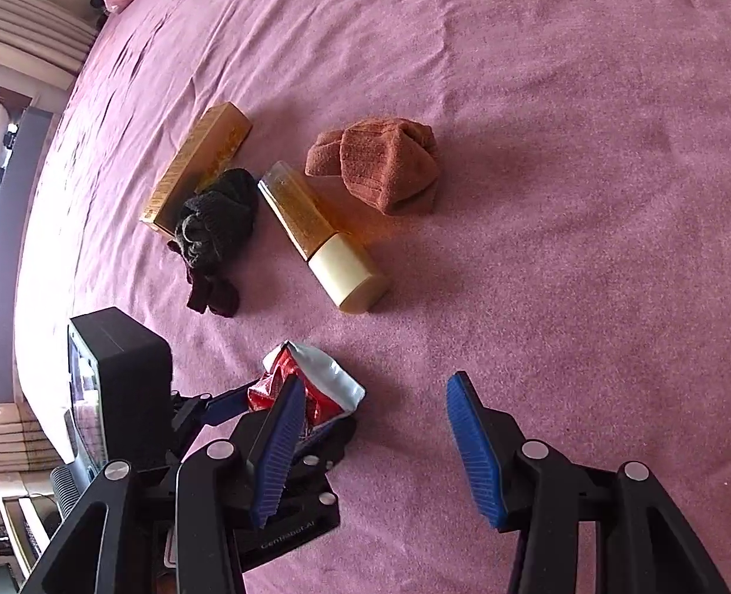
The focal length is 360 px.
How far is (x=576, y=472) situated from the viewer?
0.219 feet

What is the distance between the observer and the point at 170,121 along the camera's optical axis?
14.52 inches

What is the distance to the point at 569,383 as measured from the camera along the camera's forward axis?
154 millimetres

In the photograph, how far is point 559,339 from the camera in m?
0.159

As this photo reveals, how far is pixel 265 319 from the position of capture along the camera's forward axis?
251 mm

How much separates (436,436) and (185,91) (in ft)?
1.526

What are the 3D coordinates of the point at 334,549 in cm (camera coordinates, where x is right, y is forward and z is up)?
(-2.3, 20.5, -17.5)

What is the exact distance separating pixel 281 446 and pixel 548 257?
0.151m

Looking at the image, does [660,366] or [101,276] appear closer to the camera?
[660,366]

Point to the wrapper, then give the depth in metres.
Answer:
(323, 377), 0.201 metres

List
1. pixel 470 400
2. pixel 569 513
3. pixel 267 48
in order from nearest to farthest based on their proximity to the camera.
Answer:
pixel 569 513 < pixel 470 400 < pixel 267 48

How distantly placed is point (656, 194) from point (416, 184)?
134 mm

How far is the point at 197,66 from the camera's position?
14.39 inches

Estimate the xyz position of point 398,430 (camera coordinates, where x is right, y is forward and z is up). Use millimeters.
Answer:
(18, 193, -75)

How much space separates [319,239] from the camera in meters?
0.202

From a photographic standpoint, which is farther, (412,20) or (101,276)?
(101,276)

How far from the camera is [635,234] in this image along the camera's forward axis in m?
0.145

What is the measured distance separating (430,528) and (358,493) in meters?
0.050
